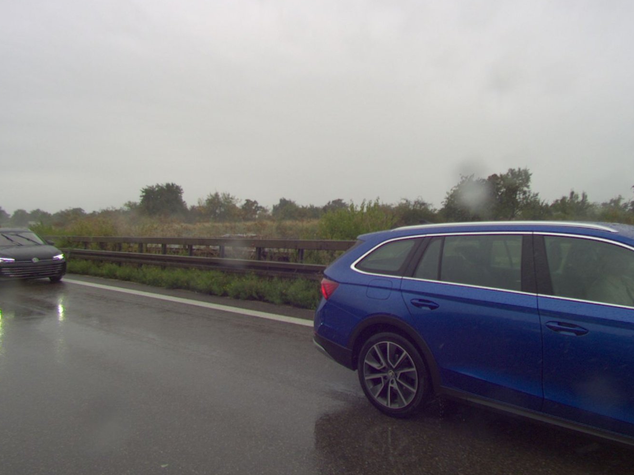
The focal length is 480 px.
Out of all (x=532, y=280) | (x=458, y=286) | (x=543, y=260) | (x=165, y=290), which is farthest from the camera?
(x=165, y=290)

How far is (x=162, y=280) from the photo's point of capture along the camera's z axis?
1207cm

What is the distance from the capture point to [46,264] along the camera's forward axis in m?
13.0

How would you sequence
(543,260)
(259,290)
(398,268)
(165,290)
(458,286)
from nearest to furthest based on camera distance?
(543,260) < (398,268) < (458,286) < (259,290) < (165,290)

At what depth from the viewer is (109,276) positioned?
1405 cm

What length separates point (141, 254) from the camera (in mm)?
15650

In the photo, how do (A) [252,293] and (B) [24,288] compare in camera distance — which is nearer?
(A) [252,293]

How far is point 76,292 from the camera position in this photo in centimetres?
1158

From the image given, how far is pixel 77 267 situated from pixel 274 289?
930 centimetres

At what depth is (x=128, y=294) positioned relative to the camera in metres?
10.9

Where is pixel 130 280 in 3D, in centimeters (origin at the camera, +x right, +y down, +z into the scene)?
(-520, 116, 1346)

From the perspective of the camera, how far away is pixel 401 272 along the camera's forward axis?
427 cm

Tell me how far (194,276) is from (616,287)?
9697 mm

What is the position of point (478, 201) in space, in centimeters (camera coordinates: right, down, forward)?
(2446, -535, 7204)

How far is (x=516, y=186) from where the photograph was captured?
6662 cm

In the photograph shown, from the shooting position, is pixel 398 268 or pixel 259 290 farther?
pixel 259 290

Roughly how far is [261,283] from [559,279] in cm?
702

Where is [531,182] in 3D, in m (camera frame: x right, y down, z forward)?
(30.22, -7.55, 66.64)

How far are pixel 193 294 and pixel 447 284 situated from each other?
7.55m

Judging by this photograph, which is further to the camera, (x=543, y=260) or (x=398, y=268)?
(x=398, y=268)

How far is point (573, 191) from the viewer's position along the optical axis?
60.2 meters

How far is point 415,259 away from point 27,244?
40.2ft

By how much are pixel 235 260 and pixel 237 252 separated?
115cm
